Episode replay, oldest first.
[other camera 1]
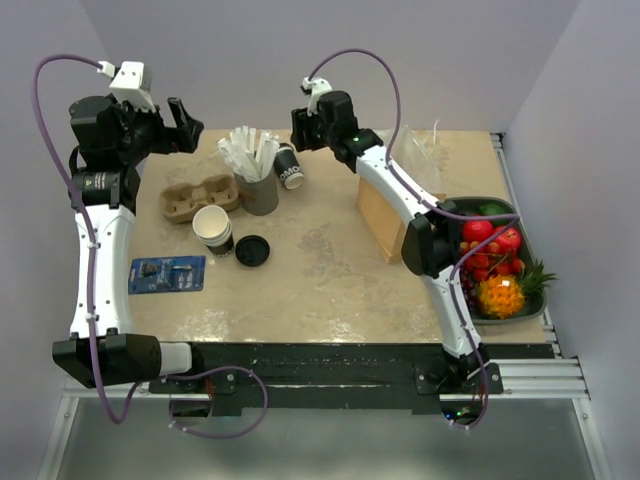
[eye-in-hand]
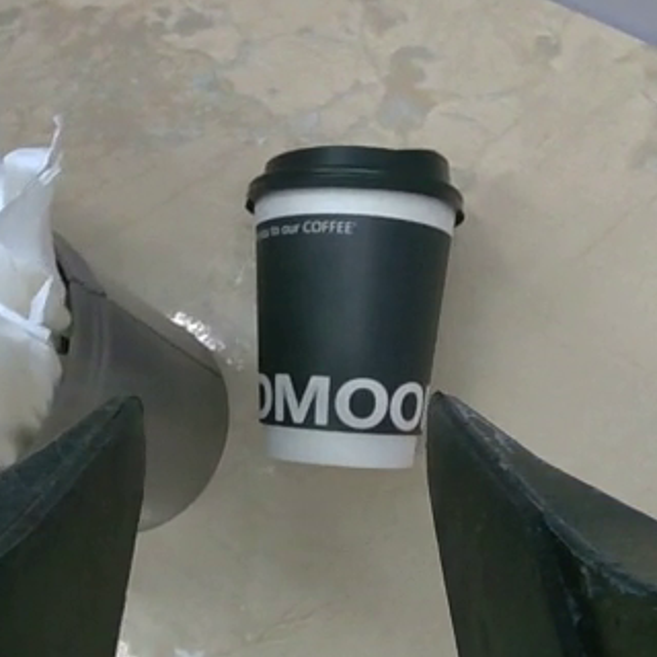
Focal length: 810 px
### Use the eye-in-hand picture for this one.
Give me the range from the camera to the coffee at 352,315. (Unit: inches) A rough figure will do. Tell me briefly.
The coffee at 352,315 lies at roughly 12 inches from the camera.

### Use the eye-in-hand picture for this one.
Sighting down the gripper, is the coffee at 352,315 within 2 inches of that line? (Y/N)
N

